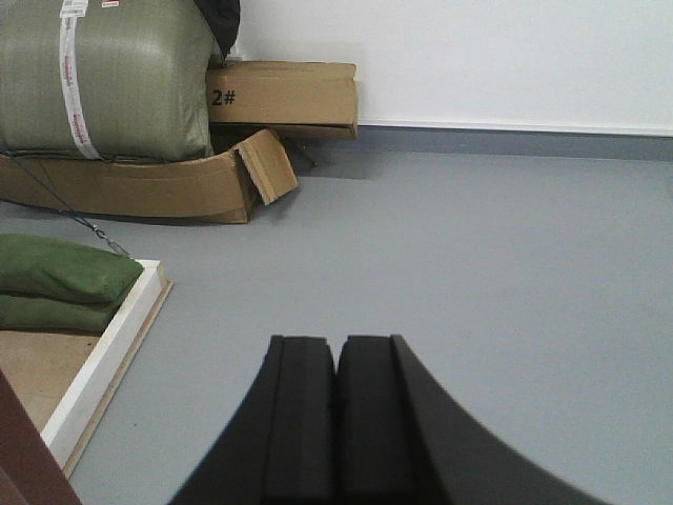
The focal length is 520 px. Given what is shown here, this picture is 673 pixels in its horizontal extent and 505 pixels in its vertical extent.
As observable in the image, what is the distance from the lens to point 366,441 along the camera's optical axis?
9.8 cm

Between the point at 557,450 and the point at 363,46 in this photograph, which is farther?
the point at 363,46

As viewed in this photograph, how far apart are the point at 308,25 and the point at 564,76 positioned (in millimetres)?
941

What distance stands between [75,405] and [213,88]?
1.109m

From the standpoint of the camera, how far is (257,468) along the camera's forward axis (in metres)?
0.086

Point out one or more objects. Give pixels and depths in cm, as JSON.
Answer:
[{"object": "green sack", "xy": [104, 78], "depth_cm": 147.8}, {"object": "grey floor", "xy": [494, 264], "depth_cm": 155.5}]

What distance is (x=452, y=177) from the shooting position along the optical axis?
6.448 ft

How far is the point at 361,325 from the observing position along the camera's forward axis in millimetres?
1365

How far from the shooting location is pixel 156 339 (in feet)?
4.397

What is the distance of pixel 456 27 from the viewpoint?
183.5cm

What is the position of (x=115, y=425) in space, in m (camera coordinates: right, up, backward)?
(-0.478, -0.414, -1.139)

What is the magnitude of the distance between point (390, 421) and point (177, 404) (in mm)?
1188

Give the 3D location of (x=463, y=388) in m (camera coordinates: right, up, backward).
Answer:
(0.292, -0.352, -1.196)

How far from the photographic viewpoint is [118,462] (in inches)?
42.12

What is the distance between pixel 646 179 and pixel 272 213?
4.495ft

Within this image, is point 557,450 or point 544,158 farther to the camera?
point 544,158

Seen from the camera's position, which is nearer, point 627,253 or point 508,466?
point 508,466

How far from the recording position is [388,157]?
210.1cm
